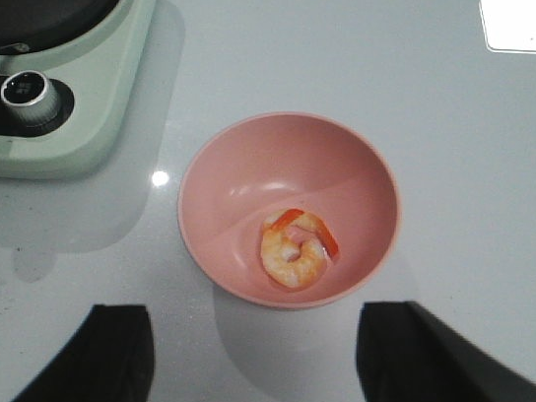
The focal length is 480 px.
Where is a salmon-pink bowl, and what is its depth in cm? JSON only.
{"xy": [272, 163], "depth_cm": 34.0}
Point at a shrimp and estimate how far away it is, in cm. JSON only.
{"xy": [294, 264], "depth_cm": 31.6}
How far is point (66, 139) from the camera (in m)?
0.320
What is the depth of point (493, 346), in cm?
30.7
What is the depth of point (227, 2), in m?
0.462
